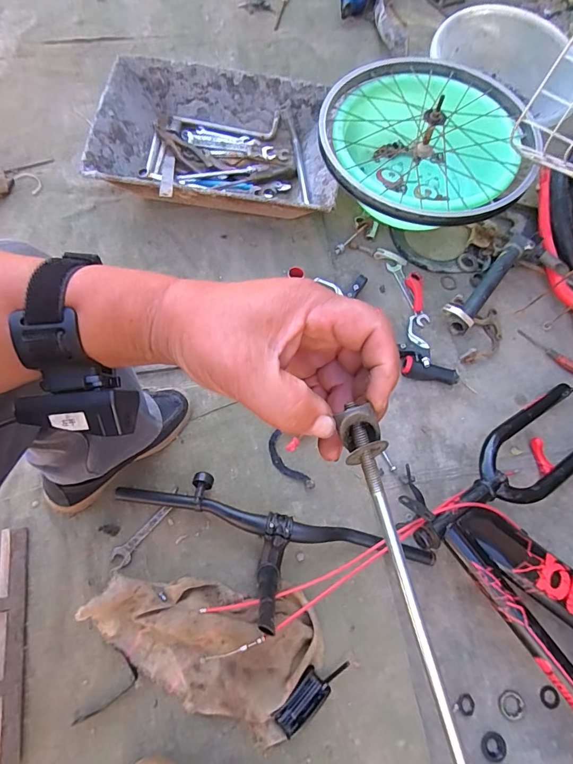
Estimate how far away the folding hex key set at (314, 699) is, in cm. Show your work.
Edges: (341, 664), (289, 739)
Real size: about 13.6 cm
Size in the image = sqrt((341 - 289)^2 + (739 - 664)^2) = 91 px
Focal length: about 420 px
Distance = focal length * real size / size in the image = 420 * 13.6 / 91 = 62.8 cm
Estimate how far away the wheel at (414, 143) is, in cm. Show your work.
Edges: (325, 165), (536, 165)
Real size: about 38.1 cm
Size in the image = 536 - 325 = 211 px
Distance = focal length * real size / size in the image = 420 * 38.1 / 211 = 75.8 cm
